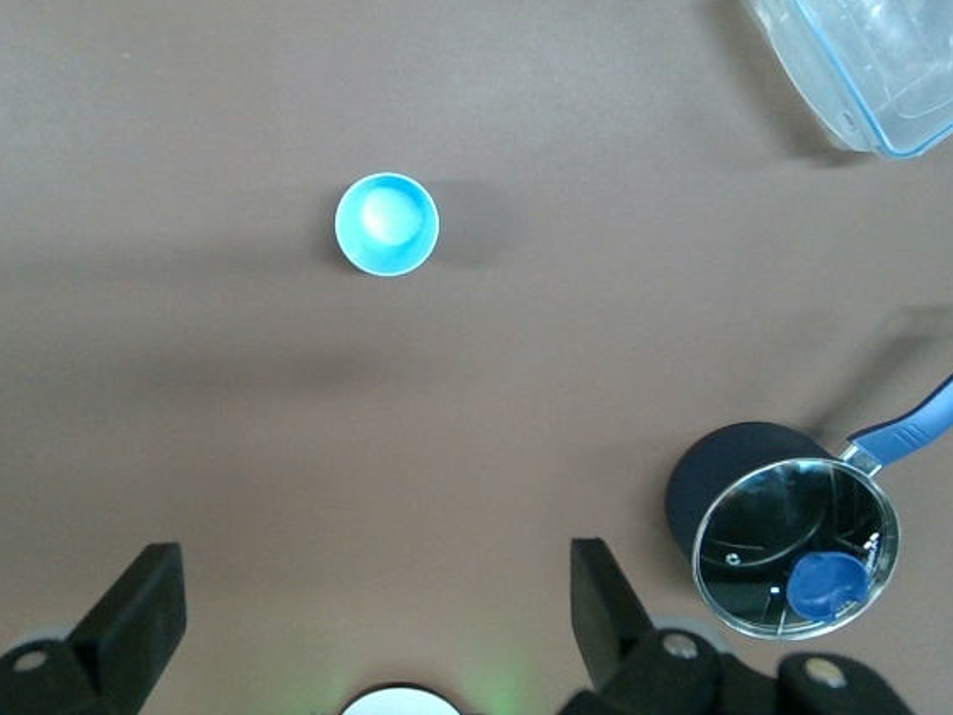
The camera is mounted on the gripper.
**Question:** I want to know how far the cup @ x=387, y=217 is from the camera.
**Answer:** 56.0 cm

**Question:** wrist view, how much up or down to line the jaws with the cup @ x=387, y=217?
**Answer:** 9.1 cm up

